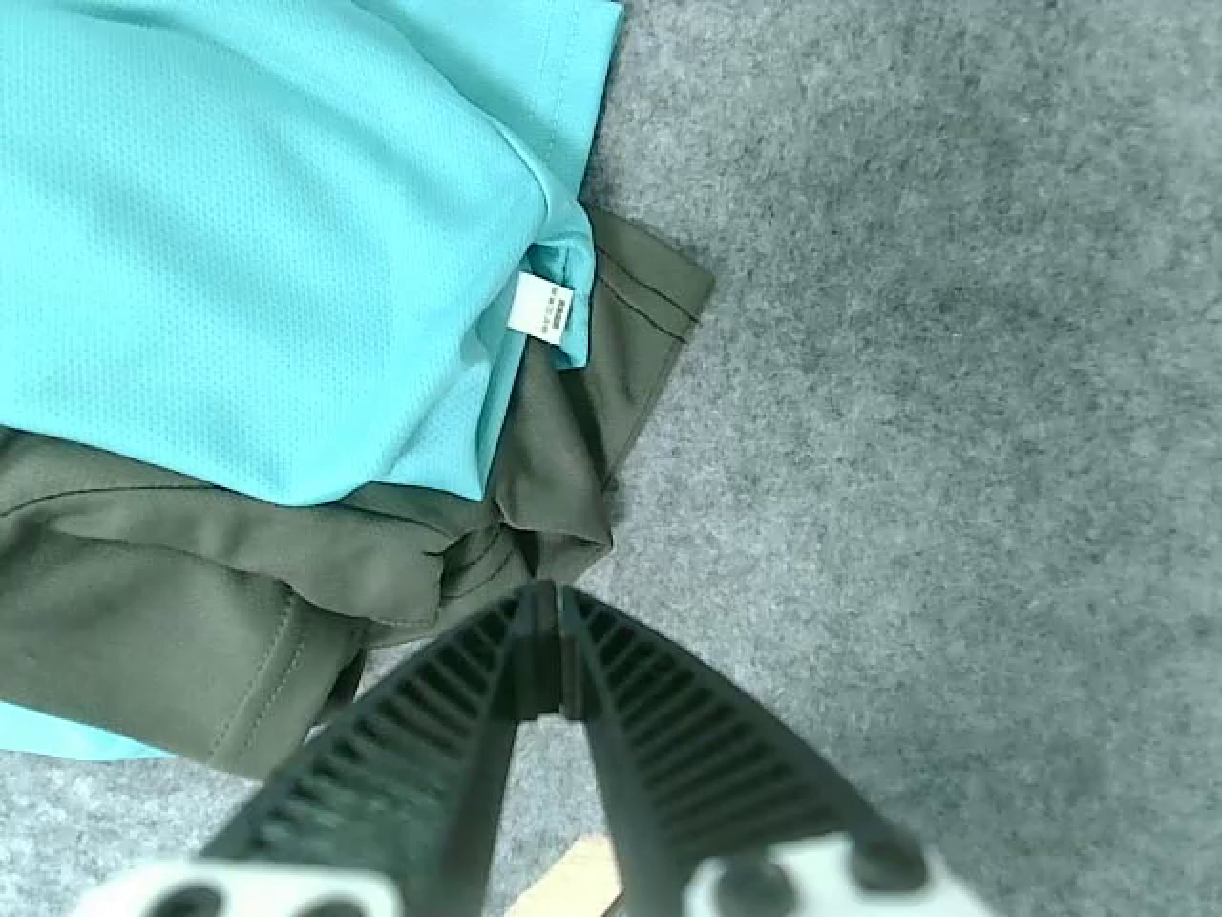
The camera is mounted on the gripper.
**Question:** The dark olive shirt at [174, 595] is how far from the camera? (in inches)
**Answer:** 7.3 inches.

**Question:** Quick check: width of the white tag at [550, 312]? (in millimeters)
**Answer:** Close to 13 millimeters.

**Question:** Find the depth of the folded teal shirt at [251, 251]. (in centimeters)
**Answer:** The camera is 16.9 centimeters from the folded teal shirt at [251, 251].

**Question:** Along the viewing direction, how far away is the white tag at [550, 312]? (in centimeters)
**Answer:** 19.4 centimeters, roughly.

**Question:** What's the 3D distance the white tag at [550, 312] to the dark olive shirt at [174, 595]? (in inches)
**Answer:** ~4.0 inches

